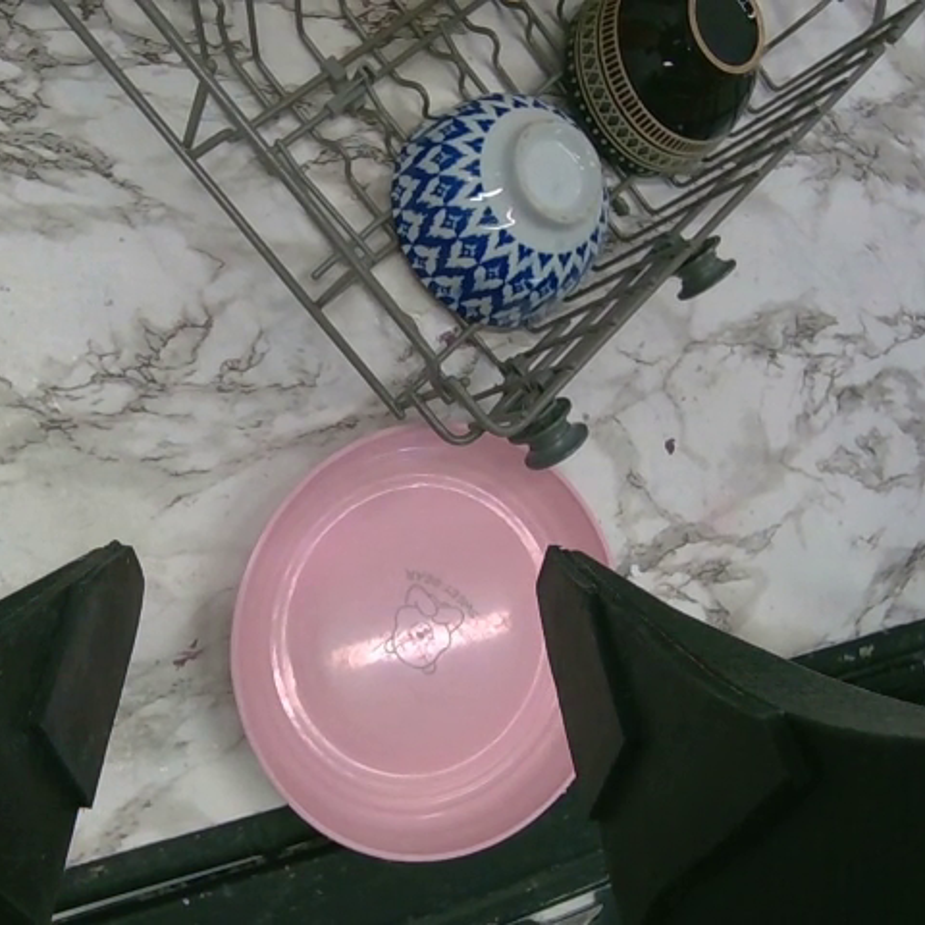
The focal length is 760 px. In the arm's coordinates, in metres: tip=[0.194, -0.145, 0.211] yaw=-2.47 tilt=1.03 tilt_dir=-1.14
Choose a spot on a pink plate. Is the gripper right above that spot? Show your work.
Pink plate: pixel (394, 685)
Spot straight below the gripper: (188, 561)
Offset right in the image ≈ 0.099 m
Offset up in the image ≈ -0.060 m
Image right, in the arm's axes = (cos(yaw), sin(yaw)) = (cos(-2.47), sin(-2.47)) = (-0.783, -0.622)
Image up, in the arm's axes = (-sin(yaw), cos(yaw)) = (0.622, -0.783)
Move = offset right × image right + offset up × image up = 0.099 × (-0.783, -0.622) + (-0.060) × (0.622, -0.783) = (-0.115, -0.015) m
Target = tip + move = (0.194, -0.145) + (-0.115, -0.015) = (0.079, -0.160) m
Length of the move = √((-0.115)² + (-0.015)²) = 0.116 m
Lined up (within 0.02 m)? 0.116 ≥ 0.02, so no
